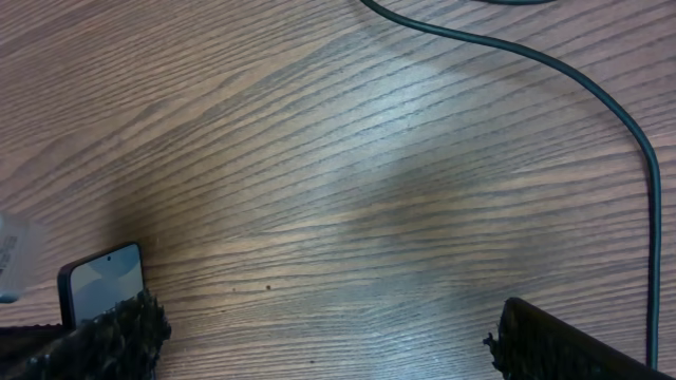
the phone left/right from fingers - left 15.9 cm
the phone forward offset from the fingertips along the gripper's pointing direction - 10.9 cm
